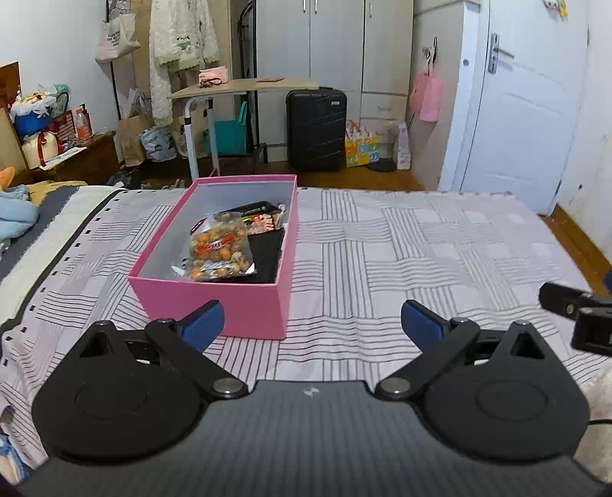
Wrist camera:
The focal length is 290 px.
- When you look at this picture and think about how far things are from the camera, which would you say is nearer, the spot at pixel x=79, y=226 or the spot at pixel x=187, y=366?
- the spot at pixel x=187, y=366
- How far are the spot at pixel x=360, y=222 and the spot at pixel x=332, y=83 from each other? I need it in metres.
- 1.485 metres
- From the viewpoint of this shot, is the spot at pixel x=230, y=327 under 0.56 metres away? Yes or no?
- yes
- what depth is the spot at pixel x=230, y=62 at
I need it in metres.
- 1.614 metres
